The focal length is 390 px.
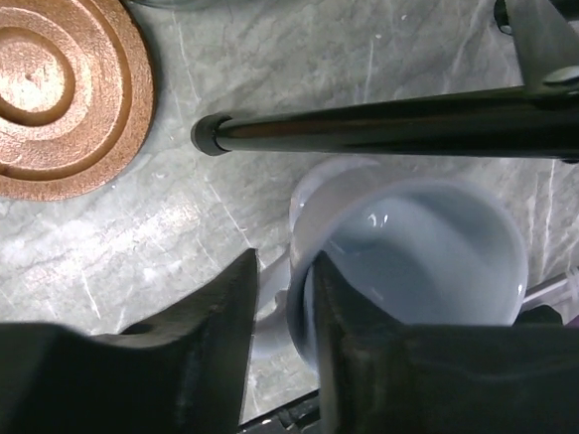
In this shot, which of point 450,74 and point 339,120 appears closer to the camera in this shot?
point 339,120

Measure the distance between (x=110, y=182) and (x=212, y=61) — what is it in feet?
0.26

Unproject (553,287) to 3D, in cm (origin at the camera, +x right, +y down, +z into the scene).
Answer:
(18.4, 4.9, 26.6)

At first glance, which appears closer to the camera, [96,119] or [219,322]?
[219,322]

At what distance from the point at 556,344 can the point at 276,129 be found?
10.0 centimetres

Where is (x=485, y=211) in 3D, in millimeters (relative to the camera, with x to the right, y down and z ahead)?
(80, -2, 157)

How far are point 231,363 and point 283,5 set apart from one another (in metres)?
0.16

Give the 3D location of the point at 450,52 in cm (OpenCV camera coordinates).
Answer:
(8.4, -8.6, 19.8)

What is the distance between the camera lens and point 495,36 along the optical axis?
0.20 meters

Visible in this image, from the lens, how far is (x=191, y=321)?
8.1 cm

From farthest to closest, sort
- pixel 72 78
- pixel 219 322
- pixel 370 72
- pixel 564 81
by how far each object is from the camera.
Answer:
pixel 370 72, pixel 72 78, pixel 219 322, pixel 564 81

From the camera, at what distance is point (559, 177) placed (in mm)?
236

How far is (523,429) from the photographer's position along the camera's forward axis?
0.03m

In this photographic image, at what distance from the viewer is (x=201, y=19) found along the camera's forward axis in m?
0.18

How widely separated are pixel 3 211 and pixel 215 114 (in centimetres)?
11.7

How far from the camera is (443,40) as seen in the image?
0.20m

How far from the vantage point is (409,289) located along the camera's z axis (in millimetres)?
186

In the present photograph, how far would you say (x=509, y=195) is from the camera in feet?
0.77

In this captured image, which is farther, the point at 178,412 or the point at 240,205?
the point at 240,205

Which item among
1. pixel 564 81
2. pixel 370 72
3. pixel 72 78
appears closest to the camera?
pixel 564 81

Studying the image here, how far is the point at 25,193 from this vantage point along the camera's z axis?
0.611 feet

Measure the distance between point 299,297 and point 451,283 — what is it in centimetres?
7.8
